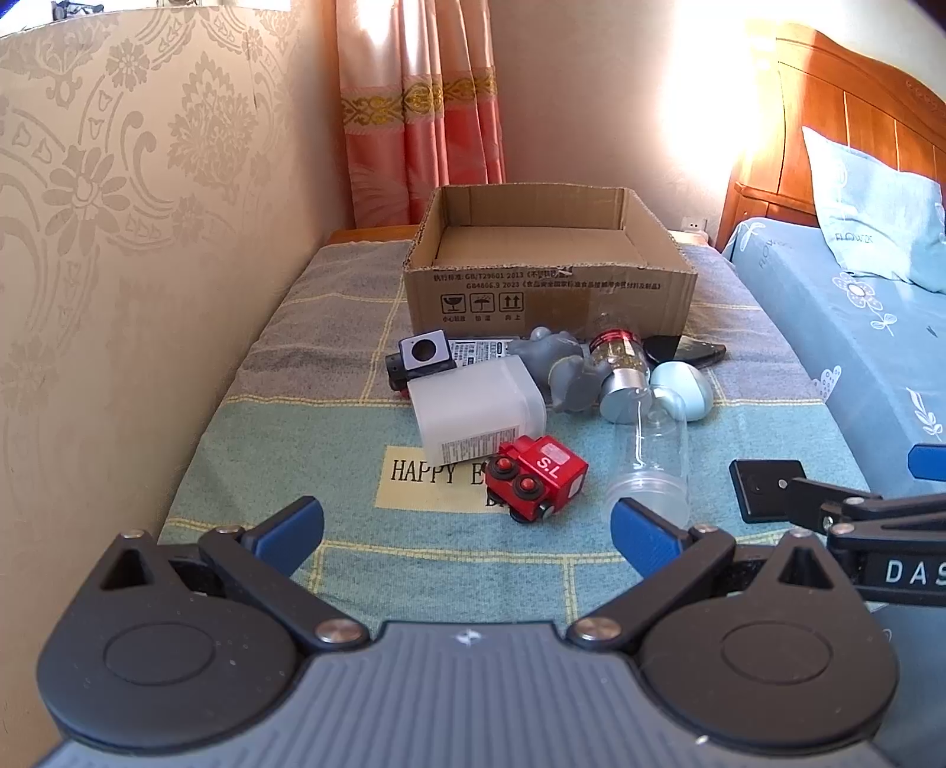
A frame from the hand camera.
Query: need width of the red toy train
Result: That'd be about 2.2 inches.
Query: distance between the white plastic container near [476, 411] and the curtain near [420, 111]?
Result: roughly 20.3 inches
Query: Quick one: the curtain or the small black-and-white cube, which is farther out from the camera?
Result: The curtain is the farther one.
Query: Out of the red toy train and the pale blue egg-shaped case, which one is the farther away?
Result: The pale blue egg-shaped case sits farther back.
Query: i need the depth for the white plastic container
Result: About 11.1 inches.
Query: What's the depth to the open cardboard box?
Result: It's roughly 13.8 inches from the lens.
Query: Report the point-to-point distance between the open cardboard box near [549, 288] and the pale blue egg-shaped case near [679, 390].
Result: About 5.2 inches.
